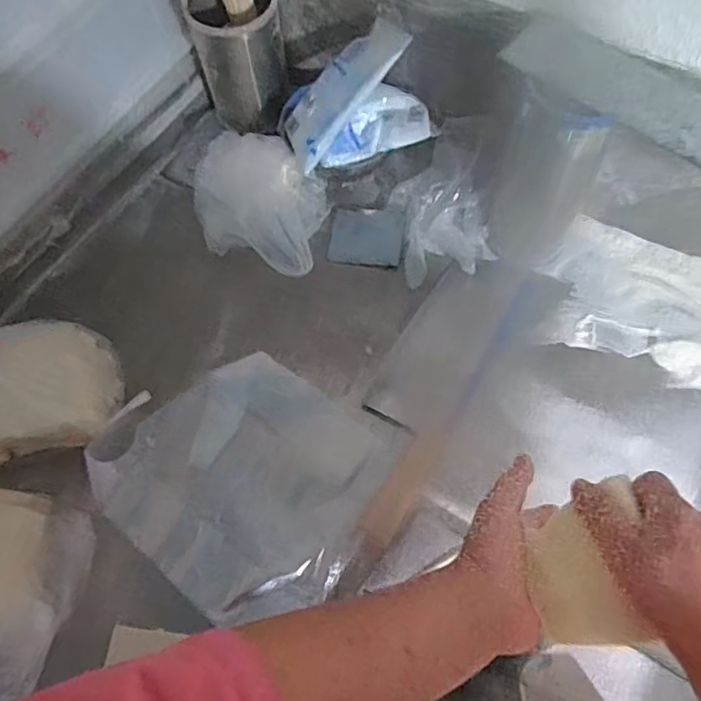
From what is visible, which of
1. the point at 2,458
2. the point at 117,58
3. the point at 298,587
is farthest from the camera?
the point at 117,58

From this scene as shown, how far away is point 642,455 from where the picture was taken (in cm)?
52.9

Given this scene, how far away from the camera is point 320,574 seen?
0.491 m

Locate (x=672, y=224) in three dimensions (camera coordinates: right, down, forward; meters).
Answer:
(0.357, -0.139, 0.600)

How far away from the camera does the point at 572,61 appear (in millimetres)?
467

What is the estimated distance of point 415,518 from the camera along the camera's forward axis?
1.642 feet

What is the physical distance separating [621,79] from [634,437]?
1.076 ft

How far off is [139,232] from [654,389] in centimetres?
61.6

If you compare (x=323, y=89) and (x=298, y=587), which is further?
(x=323, y=89)

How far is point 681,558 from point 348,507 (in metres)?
0.280

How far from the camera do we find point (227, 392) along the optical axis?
0.579 meters

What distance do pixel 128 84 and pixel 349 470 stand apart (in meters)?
0.504

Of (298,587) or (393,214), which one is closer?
(298,587)

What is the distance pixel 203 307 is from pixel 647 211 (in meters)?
0.510

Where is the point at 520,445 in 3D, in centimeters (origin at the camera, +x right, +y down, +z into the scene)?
(16.5, 9.2, 53.0)

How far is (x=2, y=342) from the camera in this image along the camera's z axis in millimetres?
486

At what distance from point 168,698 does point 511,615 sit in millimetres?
198

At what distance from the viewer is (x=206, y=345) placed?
24.26 inches

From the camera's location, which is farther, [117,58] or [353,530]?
[117,58]

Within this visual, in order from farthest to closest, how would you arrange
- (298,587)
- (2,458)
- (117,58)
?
1. (117,58)
2. (2,458)
3. (298,587)

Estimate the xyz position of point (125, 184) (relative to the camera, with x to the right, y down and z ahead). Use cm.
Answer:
(-27.8, -20.6, 70.6)

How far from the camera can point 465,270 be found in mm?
617

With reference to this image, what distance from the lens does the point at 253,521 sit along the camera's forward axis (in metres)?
0.514
